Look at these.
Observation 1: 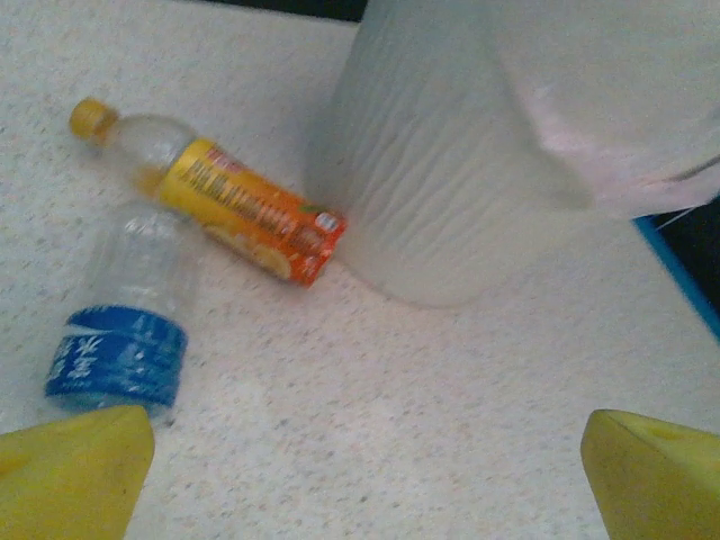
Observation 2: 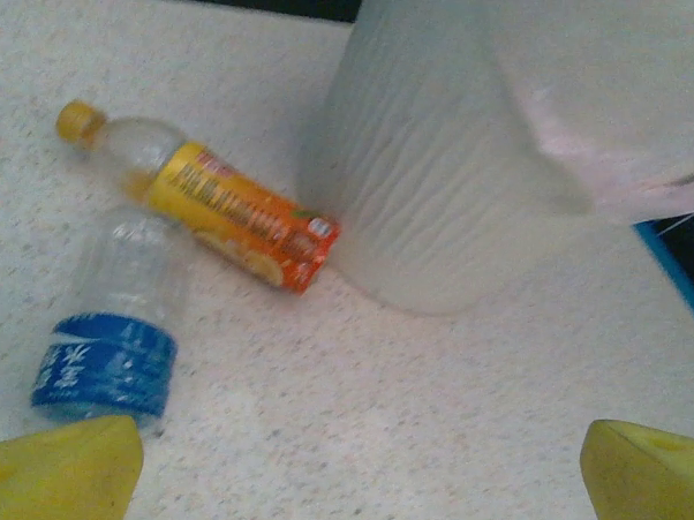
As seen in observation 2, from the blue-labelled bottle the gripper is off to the right.
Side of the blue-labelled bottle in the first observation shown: left.
